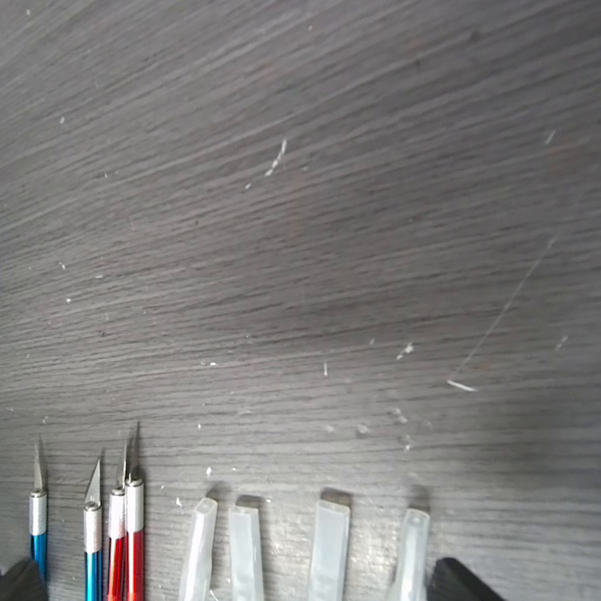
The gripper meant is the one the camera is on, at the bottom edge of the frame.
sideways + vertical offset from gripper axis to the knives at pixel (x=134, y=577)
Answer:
It's 5.2 cm left and 8.1 cm down in the gripper's frame.
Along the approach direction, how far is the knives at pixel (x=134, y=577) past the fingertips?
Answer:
5.8 cm from the fingertips.
